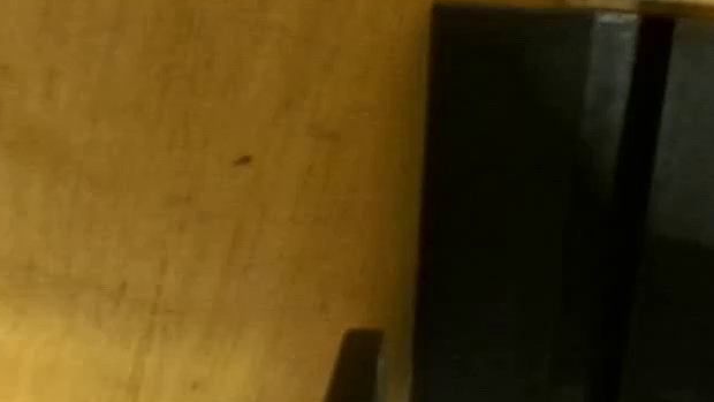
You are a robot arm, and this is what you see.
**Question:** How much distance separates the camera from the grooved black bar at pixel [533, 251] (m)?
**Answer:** That's 0.142 metres.

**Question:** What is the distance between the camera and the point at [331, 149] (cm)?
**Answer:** 15.4 centimetres, roughly.

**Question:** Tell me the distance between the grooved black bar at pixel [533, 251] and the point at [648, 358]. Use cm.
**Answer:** 3.0 centimetres

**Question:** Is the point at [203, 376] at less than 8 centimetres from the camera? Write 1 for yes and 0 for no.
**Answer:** 0

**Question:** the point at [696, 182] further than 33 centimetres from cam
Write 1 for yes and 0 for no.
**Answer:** 0

